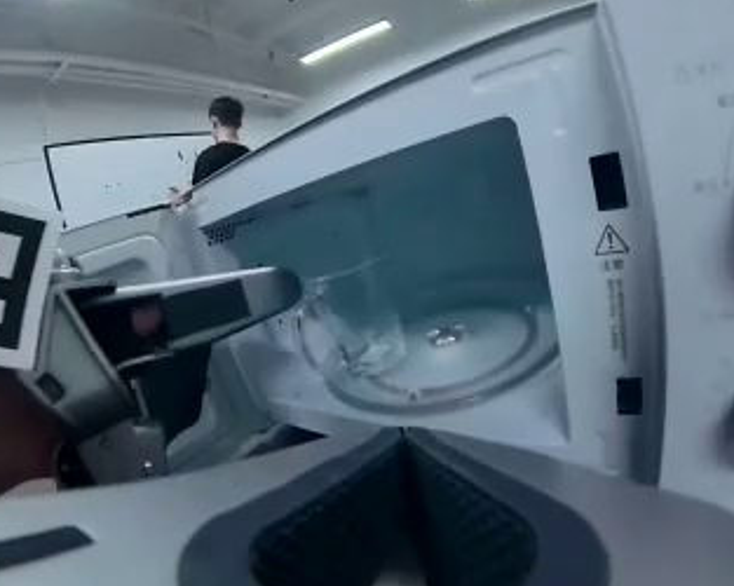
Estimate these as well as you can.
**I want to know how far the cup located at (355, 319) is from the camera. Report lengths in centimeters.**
32 cm

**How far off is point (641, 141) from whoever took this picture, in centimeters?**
8 cm

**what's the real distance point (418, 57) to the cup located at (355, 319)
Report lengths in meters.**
5.28 m

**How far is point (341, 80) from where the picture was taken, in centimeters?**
490 cm

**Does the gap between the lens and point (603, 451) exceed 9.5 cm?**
yes

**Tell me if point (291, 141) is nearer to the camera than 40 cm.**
yes

